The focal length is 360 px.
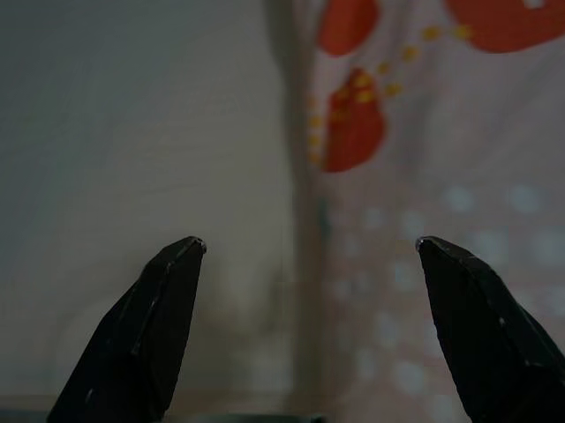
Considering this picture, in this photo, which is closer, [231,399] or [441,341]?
[441,341]

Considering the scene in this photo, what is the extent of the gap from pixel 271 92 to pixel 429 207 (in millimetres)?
236

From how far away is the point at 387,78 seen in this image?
0.696 feet

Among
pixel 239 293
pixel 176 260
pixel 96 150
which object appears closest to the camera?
pixel 176 260

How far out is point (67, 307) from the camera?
31.1cm

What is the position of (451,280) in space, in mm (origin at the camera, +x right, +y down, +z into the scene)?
(41, 18, 90)

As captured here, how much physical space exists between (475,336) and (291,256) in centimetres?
22.1

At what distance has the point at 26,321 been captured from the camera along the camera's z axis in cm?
31.0

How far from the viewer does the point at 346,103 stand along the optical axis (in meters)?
0.23

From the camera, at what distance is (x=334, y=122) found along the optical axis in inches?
9.48

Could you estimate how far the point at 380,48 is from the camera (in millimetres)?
222

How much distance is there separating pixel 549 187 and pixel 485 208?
2.7 centimetres

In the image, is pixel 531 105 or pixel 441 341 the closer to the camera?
pixel 441 341

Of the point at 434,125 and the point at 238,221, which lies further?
the point at 238,221

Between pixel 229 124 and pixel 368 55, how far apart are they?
0.546 feet

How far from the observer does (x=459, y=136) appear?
17.6 cm

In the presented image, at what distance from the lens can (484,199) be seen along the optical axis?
0.532 feet

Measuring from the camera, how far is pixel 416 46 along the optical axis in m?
0.20

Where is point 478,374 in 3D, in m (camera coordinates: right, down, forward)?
(0.041, 0.035, 0.077)

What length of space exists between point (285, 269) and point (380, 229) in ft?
0.40

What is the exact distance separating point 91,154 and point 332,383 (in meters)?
0.32

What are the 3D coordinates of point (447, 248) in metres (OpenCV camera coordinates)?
(0.042, 0.010, 0.095)

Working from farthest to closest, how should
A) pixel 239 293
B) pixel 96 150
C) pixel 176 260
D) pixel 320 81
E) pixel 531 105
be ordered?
pixel 96 150, pixel 239 293, pixel 320 81, pixel 531 105, pixel 176 260
